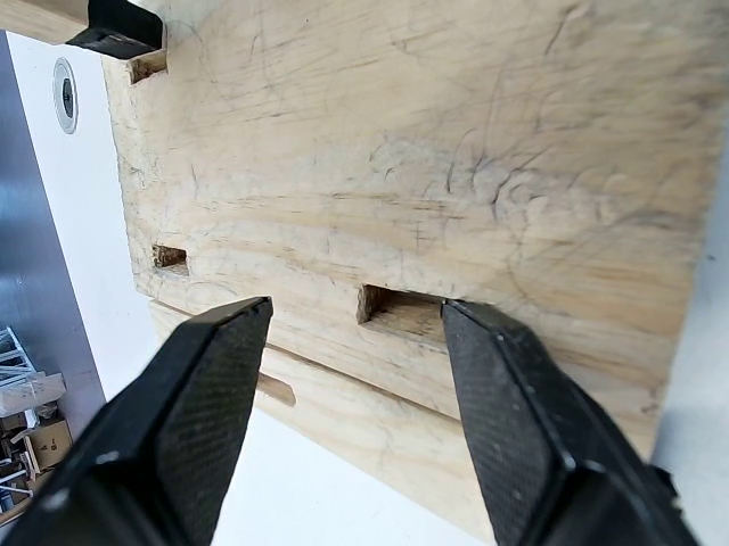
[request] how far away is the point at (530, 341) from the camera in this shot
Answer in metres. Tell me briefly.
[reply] 0.068 m, roughly.
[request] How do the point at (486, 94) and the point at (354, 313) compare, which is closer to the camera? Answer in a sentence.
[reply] The point at (486, 94) is the nearer one.
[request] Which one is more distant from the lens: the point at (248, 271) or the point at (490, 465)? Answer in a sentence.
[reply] The point at (248, 271) is more distant.
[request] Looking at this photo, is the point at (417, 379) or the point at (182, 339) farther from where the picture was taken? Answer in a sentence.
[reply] It would be the point at (417, 379).
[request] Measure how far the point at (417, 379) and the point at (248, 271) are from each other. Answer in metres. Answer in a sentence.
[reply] It comes to 0.081 m.
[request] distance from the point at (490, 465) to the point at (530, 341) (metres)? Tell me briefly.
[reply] Around 0.026 m.
